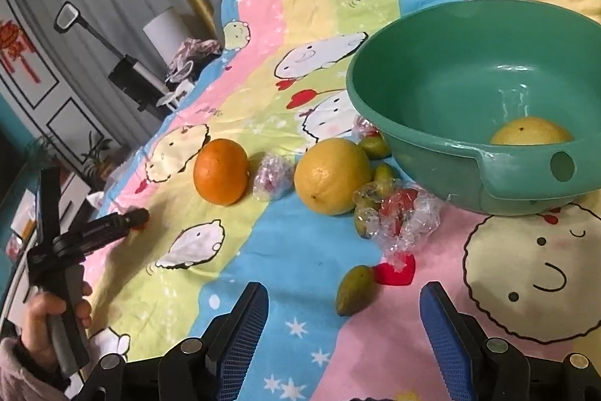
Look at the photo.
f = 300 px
> Suppose two grippers wait at opposite side edges of the image. Which one, left or right, has the shorter reach to the green bowl at x=493, y=24?
right
> If the robot kept only the right half of the image, would the green bowl at x=493, y=24 still be visible?
yes
> Ranked by vertical place in the image, with rank 1 nearest the top edge, which of the small green fruit at x=354, y=290 or the large yellow fruit at x=332, y=176 has the higher-numbered rank?
the small green fruit
